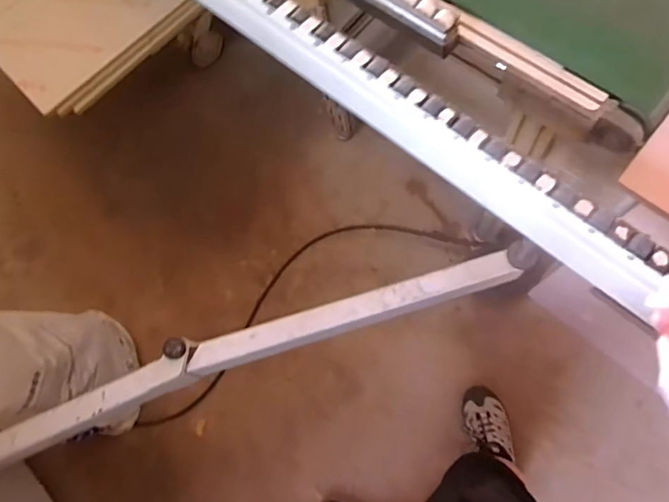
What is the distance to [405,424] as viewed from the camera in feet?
4.727

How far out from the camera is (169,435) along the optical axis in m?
1.384

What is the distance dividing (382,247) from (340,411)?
486mm

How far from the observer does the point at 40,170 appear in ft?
5.397

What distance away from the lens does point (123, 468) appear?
4.385ft

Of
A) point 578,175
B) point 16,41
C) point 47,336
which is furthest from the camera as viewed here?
point 16,41

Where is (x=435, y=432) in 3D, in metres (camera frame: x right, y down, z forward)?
(0.280, 0.496, 1.427)

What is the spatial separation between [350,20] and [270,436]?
1132 millimetres

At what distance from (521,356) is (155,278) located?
3.698ft

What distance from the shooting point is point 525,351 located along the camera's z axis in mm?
1481

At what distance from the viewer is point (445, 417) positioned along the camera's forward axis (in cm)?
143.6

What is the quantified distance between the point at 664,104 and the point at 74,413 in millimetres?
1057

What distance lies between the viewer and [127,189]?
164.7 cm

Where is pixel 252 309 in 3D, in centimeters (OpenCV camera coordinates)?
(-24.3, 17.0, 152.7)

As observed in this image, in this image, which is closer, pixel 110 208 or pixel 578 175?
pixel 578 175

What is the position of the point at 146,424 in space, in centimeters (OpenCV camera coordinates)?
(-51.2, 46.7, 141.8)

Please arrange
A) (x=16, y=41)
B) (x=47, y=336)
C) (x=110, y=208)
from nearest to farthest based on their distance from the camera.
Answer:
(x=47, y=336)
(x=16, y=41)
(x=110, y=208)

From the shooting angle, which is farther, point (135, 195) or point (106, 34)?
point (135, 195)

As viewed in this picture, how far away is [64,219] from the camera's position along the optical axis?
1.638 metres

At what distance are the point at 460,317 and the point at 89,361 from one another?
96.2cm

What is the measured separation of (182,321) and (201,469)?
0.405 meters

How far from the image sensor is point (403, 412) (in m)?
1.446

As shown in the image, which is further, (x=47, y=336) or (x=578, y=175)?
(x=47, y=336)
